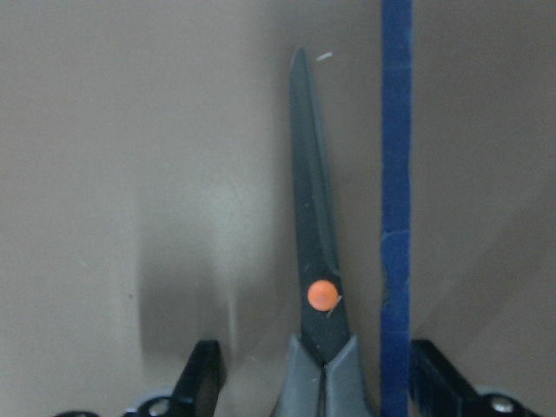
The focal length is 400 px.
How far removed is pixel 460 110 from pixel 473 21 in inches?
1.13

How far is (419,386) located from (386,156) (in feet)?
0.251

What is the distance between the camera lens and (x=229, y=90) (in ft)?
0.441

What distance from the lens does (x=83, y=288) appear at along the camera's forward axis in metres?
0.143

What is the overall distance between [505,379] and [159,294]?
0.128 metres

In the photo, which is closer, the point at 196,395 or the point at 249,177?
the point at 196,395

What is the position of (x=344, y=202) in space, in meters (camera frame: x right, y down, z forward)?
(0.021, -0.002, 0.138)

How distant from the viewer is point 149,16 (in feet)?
0.433

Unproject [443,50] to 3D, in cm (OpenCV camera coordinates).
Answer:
(5.3, -5.2, 13.2)

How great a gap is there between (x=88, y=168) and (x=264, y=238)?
0.065 meters

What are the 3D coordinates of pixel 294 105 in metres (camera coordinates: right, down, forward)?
(0.004, -0.034, 0.134)

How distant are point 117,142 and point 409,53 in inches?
4.02

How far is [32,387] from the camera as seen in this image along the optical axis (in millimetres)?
148

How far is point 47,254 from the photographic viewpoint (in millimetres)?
142

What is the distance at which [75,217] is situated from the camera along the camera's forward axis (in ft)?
0.459

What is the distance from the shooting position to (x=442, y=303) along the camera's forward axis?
0.464ft

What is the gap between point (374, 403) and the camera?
14.6cm

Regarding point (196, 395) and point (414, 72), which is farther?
point (414, 72)

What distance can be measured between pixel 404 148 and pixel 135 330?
4.49 inches

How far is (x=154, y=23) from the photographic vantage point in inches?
5.20
